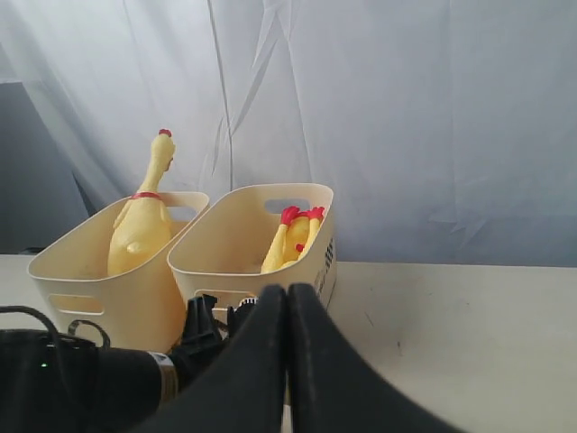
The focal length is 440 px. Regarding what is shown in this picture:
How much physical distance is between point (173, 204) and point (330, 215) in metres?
0.27

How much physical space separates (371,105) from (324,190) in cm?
17.5

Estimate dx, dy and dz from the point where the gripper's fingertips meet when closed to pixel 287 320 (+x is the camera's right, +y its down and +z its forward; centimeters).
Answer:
(0.1, -0.5, -2.4)

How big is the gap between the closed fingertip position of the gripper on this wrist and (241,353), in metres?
0.04

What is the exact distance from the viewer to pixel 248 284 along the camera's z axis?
46.6 cm

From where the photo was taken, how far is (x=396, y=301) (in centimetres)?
60.7

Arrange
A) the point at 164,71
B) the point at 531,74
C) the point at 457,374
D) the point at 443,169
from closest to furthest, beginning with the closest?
the point at 457,374, the point at 531,74, the point at 443,169, the point at 164,71

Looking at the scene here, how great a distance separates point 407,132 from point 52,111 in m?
0.71

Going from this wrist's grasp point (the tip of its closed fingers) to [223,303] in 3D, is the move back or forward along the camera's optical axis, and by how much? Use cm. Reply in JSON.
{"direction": "forward", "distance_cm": 38.1}

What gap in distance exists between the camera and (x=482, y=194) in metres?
0.73

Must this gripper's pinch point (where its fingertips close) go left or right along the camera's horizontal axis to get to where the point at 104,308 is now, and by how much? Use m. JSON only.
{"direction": "left", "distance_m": 0.211}

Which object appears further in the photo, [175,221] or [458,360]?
[175,221]

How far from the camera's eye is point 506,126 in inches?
26.39

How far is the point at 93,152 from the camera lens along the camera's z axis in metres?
0.95

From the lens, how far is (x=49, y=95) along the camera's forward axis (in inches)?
35.71

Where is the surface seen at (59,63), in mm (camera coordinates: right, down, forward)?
(-435, -256, 856)

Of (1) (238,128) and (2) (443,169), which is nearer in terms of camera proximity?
(2) (443,169)

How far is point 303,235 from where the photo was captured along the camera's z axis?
24.75 inches

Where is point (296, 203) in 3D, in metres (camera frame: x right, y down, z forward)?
(0.014, 0.009, 0.689)

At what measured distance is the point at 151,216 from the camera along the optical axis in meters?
0.65

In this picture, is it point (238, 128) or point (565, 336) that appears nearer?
point (565, 336)

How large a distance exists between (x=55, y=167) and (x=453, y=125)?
899 mm

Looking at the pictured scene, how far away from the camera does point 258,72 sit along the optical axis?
0.74 meters

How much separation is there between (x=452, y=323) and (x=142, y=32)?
66.4 centimetres

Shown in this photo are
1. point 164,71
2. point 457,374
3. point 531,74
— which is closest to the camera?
point 457,374

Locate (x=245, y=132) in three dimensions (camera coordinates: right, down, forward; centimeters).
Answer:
(-7.5, -11.9, 80.1)

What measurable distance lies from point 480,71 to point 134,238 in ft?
1.78
